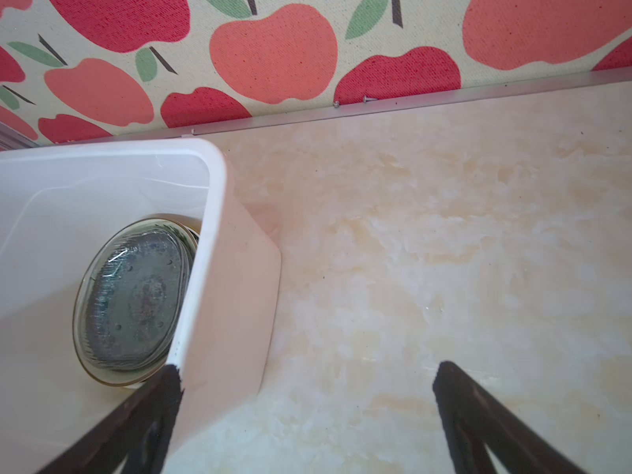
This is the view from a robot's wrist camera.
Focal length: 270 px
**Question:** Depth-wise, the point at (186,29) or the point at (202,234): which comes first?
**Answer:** The point at (202,234)

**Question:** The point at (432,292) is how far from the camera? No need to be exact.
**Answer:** 30 centimetres

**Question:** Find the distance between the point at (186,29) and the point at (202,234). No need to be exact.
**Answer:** 33 centimetres

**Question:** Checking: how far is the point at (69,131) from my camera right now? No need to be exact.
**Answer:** 56 centimetres

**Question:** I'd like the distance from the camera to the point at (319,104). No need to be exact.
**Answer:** 45 centimetres

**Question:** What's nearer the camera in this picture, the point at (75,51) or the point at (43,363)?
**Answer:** The point at (43,363)

